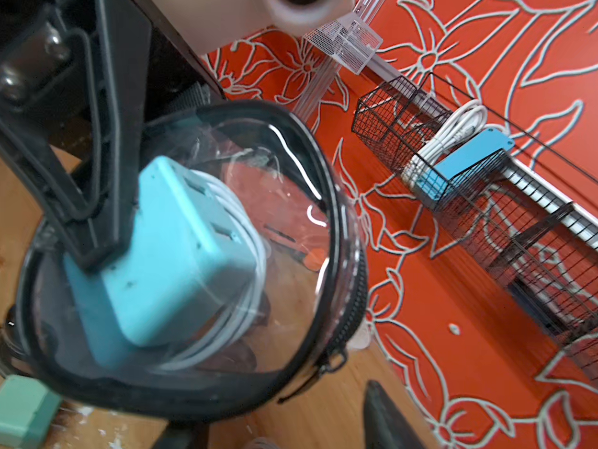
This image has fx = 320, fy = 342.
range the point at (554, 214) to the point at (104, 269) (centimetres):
56
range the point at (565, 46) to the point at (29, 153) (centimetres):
72
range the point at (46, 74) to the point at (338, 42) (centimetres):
64
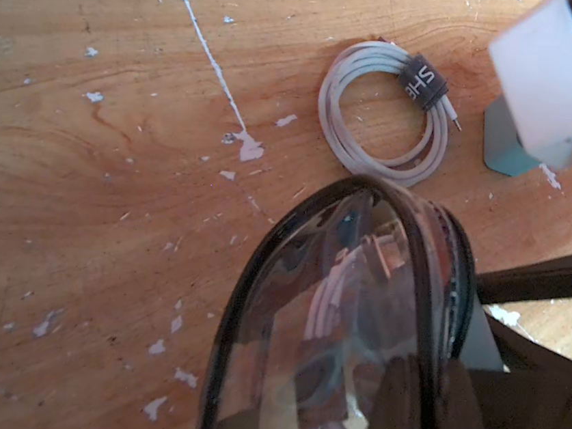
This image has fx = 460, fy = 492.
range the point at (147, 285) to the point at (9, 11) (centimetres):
11
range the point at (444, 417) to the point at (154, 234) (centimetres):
14
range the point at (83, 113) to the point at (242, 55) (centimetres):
6
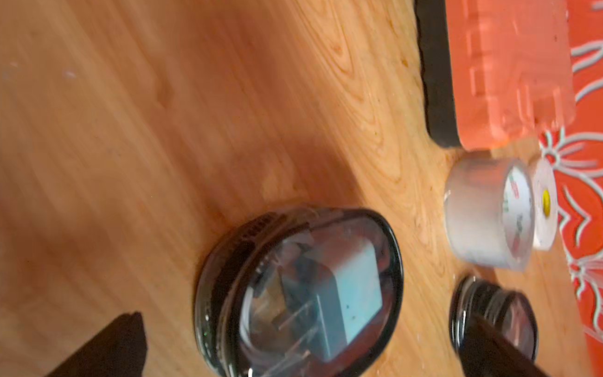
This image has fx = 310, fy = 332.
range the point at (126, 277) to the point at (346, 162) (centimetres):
13
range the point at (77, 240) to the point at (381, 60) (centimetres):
20
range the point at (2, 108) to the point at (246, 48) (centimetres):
10
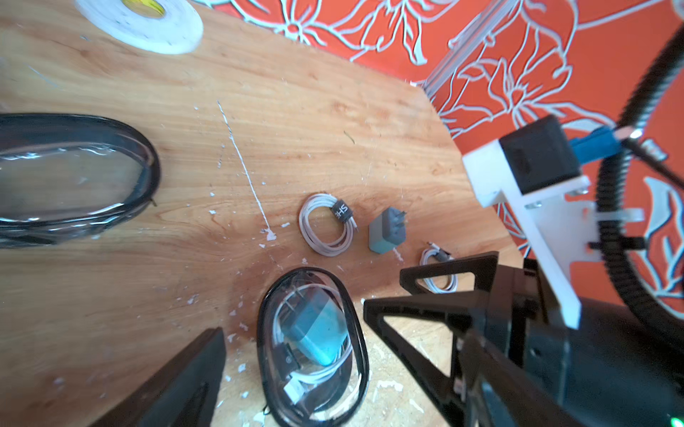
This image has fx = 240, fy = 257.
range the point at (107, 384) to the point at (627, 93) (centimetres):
81
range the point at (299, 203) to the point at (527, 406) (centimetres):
25
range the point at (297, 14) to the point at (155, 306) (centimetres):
49
